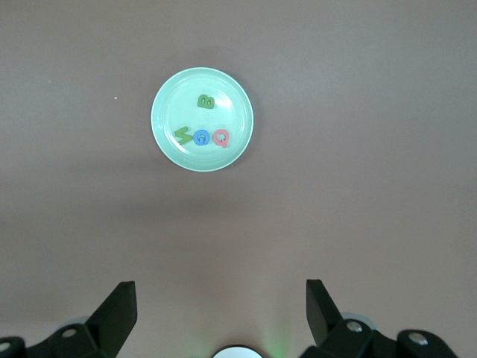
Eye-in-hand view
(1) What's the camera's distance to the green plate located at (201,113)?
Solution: 22.7 inches
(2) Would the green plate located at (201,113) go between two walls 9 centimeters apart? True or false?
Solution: false
